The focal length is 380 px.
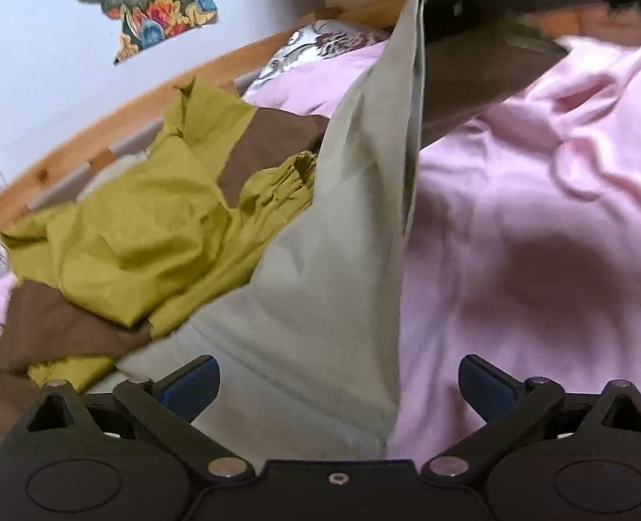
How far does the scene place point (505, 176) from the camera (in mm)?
285

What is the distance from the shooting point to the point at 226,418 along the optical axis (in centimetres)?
19.4

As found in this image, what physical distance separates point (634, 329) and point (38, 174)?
767 mm

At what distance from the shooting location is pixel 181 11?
61.4 cm

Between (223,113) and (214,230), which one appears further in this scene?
(223,113)

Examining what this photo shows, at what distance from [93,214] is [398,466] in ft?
1.52

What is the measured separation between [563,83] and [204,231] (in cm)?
35.1

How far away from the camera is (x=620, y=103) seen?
9.36 inches

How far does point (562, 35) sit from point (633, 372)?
18.81 inches

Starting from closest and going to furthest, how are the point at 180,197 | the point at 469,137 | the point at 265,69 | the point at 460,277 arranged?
the point at 460,277, the point at 469,137, the point at 180,197, the point at 265,69

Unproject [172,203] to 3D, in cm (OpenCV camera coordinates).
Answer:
(-17.1, -6.6, 41.6)

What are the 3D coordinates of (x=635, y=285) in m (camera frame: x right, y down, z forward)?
(0.180, 0.014, 0.163)

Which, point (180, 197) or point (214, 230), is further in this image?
point (180, 197)

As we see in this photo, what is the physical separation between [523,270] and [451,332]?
6.4 cm

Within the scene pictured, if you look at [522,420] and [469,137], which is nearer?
[522,420]

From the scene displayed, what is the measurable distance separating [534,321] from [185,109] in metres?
0.54

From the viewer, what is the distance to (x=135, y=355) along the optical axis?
0.27 metres

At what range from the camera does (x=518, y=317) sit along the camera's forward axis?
0.613ft

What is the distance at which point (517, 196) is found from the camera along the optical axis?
10.30 inches

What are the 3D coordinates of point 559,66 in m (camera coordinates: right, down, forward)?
(0.222, -0.186, 0.273)

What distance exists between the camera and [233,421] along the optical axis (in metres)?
0.19

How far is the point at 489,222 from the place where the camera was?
0.820ft

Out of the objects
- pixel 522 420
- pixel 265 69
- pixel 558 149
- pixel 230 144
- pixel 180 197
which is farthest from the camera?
pixel 265 69
